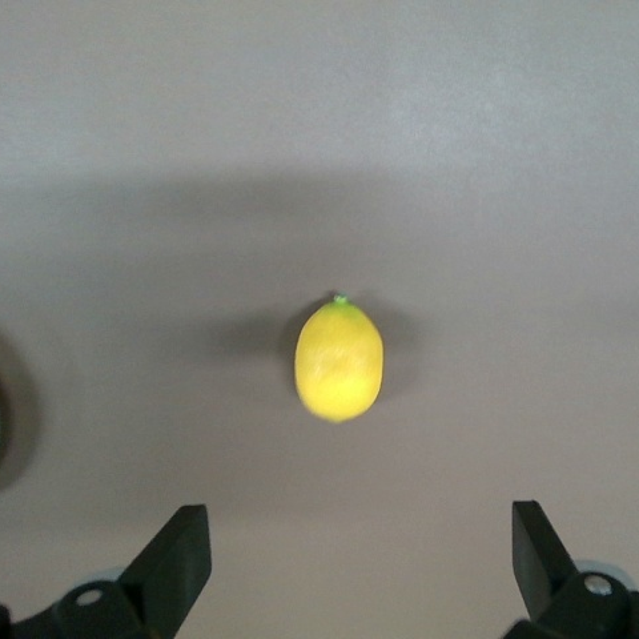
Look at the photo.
Relative to the jaws, the side-to-side position of the lemon is two centimetres to the left.
Looking down the gripper's axis, the fingertips are behind the lemon by seventeen centimetres.
